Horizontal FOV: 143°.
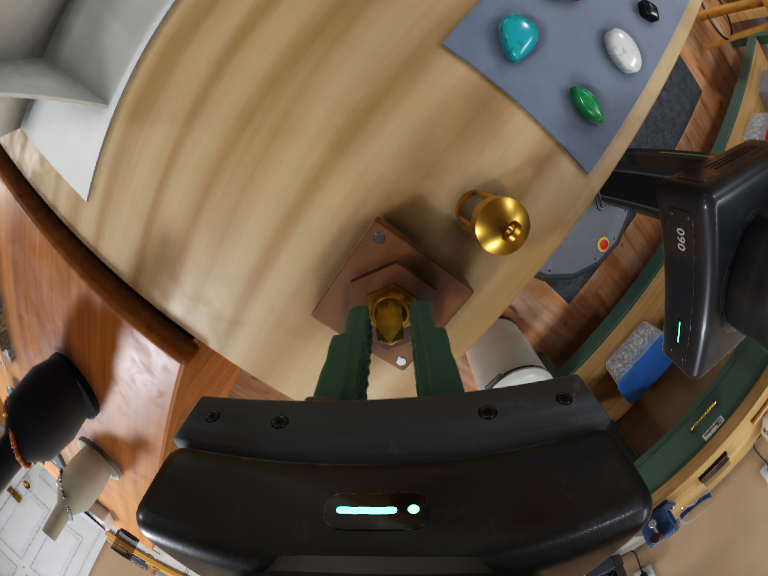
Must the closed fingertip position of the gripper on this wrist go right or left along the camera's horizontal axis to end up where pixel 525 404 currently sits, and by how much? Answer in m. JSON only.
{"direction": "right", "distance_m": 0.031}

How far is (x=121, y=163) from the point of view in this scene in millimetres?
163

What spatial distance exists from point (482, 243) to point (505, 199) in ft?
0.077

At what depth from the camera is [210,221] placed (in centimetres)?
18.2

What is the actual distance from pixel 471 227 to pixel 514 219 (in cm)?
2.2

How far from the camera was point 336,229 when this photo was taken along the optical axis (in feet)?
0.604

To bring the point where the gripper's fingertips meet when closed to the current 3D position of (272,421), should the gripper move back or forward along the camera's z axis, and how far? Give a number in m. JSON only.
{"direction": "back", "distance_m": 0.095}

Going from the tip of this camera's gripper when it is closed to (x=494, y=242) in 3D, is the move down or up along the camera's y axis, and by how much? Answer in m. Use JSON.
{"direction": "up", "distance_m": 0.038}

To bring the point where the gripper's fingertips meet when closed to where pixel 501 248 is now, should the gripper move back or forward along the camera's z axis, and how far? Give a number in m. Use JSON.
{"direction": "back", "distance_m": 0.027}

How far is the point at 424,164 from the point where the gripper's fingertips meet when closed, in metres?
0.091

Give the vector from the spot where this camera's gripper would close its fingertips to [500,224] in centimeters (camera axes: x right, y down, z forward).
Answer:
(4.9, -4.5, -3.5)

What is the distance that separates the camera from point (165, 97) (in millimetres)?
146

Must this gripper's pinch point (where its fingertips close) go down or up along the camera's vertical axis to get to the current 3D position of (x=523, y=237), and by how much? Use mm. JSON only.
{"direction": "up", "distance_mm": 41}

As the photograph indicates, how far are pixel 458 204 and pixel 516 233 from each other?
5.9 cm

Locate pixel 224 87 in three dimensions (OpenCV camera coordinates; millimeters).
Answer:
(-101, -127, 148)

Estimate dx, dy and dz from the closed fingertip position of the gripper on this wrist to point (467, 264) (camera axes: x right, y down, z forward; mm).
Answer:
(50, -32, 28)

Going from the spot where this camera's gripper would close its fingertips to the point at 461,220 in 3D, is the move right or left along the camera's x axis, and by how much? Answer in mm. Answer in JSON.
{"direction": "right", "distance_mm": 40}

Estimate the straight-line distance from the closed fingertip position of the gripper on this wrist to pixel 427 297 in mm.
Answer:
26

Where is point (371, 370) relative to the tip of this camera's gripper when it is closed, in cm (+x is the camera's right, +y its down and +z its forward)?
(-1.3, 4.5, 6.1)

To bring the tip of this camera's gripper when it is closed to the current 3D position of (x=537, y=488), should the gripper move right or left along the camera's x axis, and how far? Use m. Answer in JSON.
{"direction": "right", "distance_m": 0.025}
